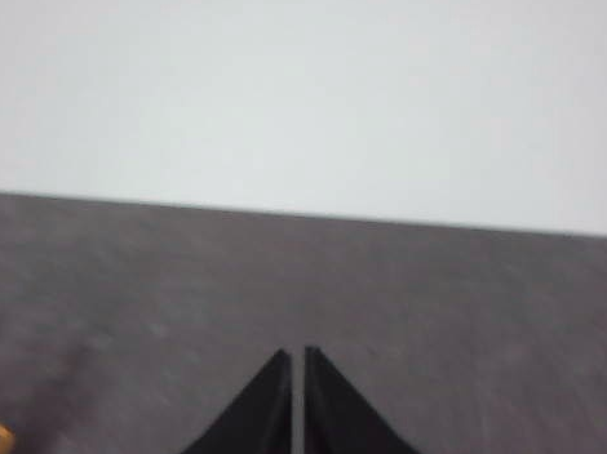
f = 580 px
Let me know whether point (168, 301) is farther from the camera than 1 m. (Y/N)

N

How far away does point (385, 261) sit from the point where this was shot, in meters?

roughly 0.651 m

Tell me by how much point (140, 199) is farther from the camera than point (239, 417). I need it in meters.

roughly 0.658 m

